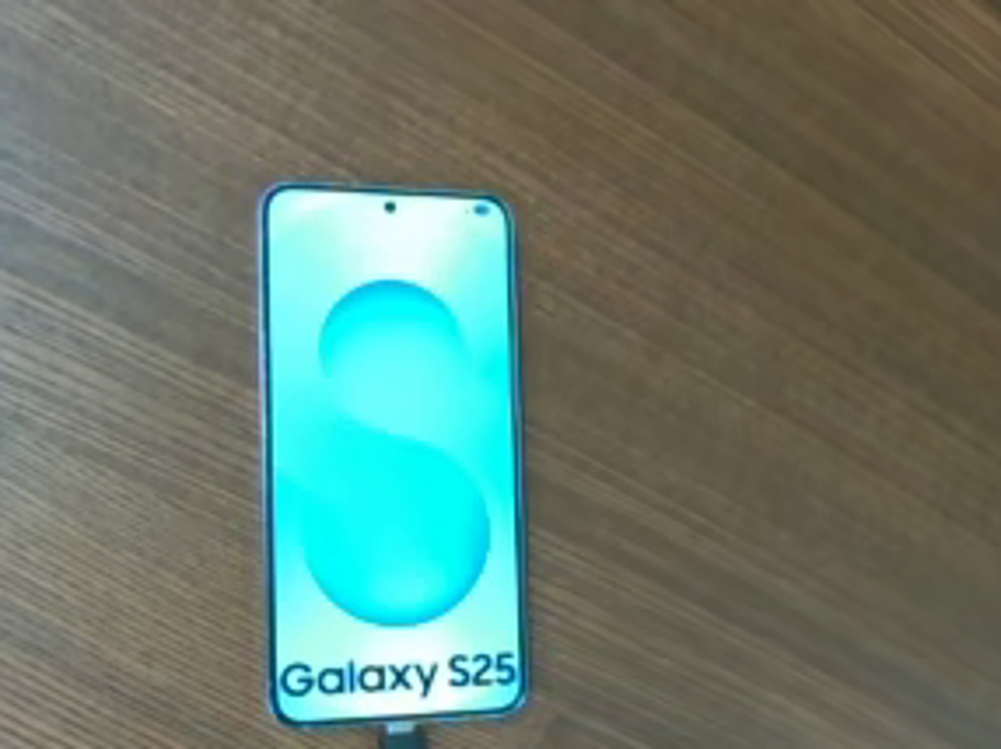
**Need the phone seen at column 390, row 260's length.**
Approximately 14.8 centimetres.

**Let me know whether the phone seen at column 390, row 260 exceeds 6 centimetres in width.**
yes

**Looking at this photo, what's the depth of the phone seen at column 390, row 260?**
Close to 32.0 centimetres.

